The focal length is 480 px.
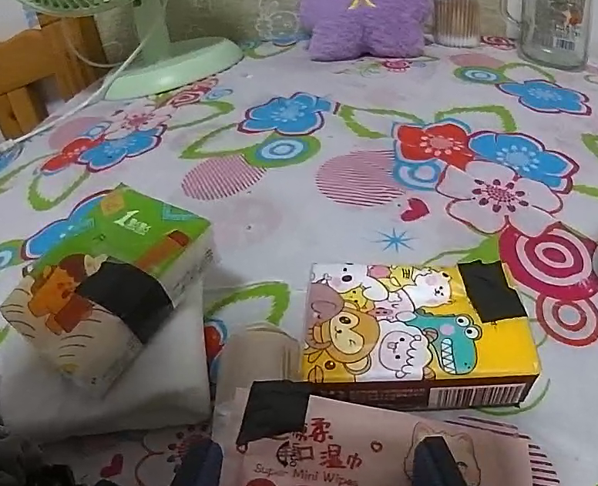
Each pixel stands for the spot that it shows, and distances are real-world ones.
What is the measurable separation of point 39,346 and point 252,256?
11.1 centimetres

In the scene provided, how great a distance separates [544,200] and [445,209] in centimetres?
5.9

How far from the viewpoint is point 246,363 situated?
155 mm

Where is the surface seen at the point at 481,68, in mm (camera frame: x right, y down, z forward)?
(174, -178, 423)

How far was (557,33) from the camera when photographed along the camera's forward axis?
0.41 m

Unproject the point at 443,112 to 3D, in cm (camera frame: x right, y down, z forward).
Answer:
(10.6, -10.2, 33.8)

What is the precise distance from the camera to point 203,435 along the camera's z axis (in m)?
0.15

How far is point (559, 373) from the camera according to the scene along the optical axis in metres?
0.15

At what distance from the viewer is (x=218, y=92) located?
1.437ft

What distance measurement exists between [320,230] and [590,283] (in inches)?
5.11

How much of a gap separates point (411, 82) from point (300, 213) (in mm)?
222

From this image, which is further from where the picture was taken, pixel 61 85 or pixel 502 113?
pixel 61 85

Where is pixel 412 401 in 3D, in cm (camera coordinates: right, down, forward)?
(3.5, 4.8, 13.8)

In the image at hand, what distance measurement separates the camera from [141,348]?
0.513 ft

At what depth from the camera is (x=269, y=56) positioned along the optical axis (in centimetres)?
52.7

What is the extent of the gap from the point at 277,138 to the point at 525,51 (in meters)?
0.32

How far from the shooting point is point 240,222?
249mm

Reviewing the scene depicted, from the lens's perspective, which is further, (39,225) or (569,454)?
(39,225)

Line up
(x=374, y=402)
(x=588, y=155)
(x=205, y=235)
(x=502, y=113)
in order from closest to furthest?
(x=374, y=402) < (x=205, y=235) < (x=588, y=155) < (x=502, y=113)

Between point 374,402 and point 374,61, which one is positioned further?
point 374,61

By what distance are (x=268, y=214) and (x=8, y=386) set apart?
0.15 meters

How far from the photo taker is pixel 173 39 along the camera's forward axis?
623 millimetres

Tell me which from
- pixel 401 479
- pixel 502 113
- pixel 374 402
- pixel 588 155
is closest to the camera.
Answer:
pixel 401 479
